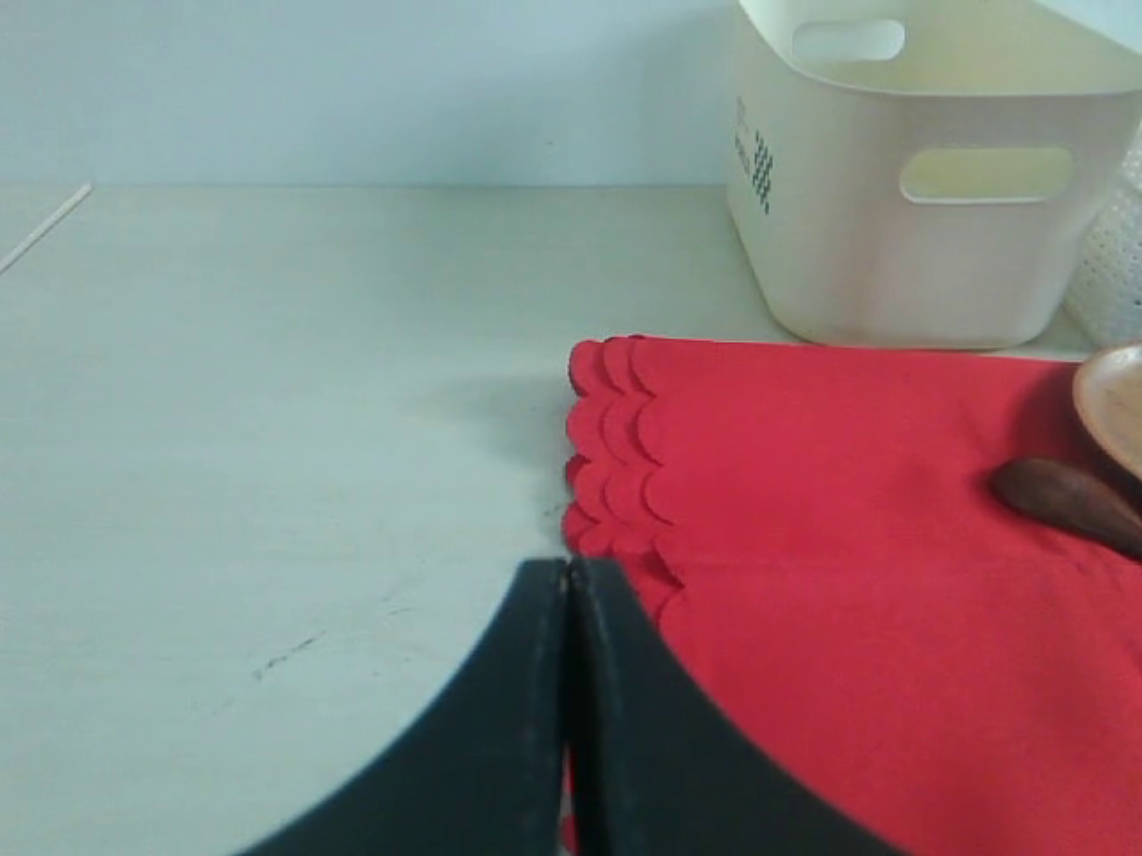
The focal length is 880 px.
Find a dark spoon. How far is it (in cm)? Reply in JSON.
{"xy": [1064, 498], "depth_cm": 36.0}
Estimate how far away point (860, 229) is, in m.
0.43
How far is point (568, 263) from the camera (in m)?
0.57
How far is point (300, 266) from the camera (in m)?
0.56
